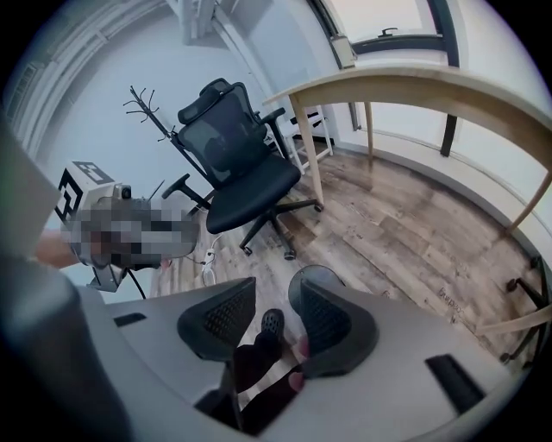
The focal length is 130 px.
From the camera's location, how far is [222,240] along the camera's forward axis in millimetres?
1206

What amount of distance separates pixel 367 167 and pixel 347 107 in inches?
28.50

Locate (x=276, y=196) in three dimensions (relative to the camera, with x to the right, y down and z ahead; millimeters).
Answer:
(-1, -90, 528)

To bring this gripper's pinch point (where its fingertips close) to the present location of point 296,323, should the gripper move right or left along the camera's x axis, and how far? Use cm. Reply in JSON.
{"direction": "right", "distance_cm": 10.8}

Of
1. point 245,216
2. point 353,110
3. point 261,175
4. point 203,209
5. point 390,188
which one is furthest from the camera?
point 203,209

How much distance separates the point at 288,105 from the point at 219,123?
3.147ft

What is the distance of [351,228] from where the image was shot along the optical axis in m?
0.731

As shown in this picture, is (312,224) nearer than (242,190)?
No

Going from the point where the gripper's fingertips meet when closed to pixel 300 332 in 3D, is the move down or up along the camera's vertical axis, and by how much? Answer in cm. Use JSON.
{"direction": "down", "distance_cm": 52.5}

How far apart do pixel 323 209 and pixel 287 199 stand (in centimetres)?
34.6

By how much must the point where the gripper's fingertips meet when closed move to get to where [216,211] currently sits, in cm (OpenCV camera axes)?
(-29.0, -8.9, 50.9)

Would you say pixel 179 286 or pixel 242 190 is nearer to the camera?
pixel 242 190

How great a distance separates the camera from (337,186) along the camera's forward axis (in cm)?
96.2

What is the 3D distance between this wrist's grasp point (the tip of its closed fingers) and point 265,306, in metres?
0.754

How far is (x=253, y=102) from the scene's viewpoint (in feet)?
4.355

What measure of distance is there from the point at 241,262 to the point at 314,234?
58.7cm

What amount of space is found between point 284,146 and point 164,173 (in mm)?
1624

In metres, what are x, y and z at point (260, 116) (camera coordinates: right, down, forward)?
(-0.210, -1.344, 1.473)

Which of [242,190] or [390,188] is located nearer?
[242,190]

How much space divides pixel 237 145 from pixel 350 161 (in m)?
0.976

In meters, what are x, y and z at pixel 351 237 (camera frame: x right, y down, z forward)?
(0.437, 0.114, 0.700)

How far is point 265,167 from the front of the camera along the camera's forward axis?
0.658 m

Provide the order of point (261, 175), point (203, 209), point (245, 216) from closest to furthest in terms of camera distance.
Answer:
point (245, 216) < point (261, 175) < point (203, 209)

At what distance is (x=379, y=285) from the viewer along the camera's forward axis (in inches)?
19.52

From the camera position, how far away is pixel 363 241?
0.654m

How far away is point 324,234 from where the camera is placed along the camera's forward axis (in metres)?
0.794

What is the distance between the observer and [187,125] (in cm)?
71.9
